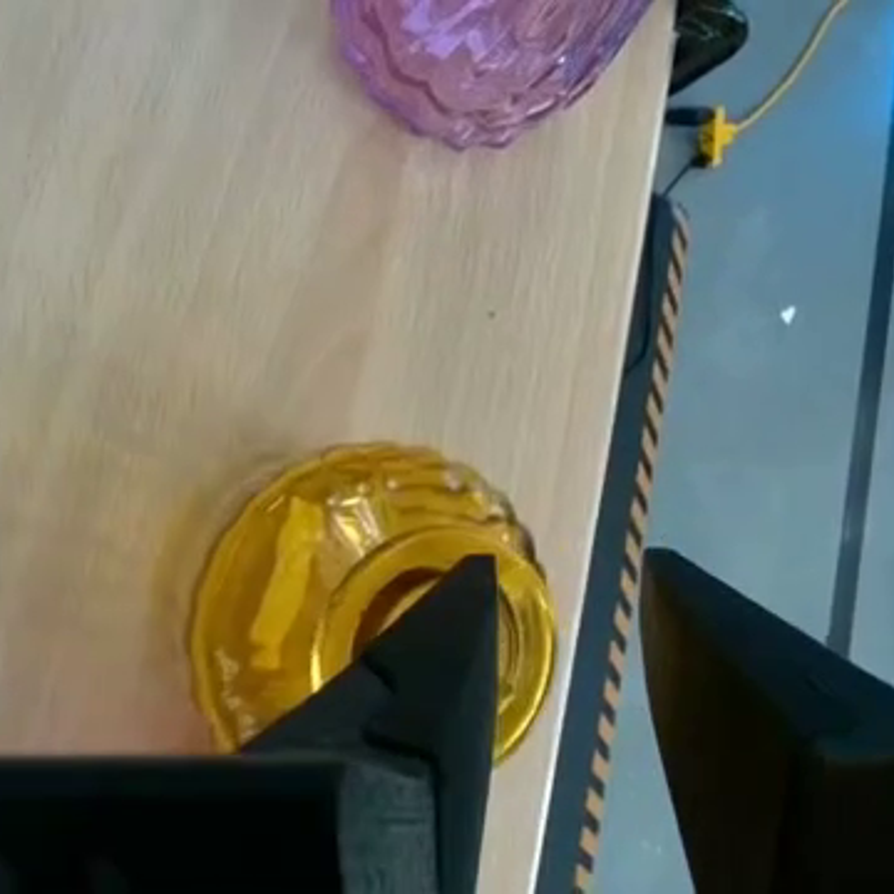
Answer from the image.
- fingertip distance (the ribbed pink vase at (470, 65)): 13.3 cm
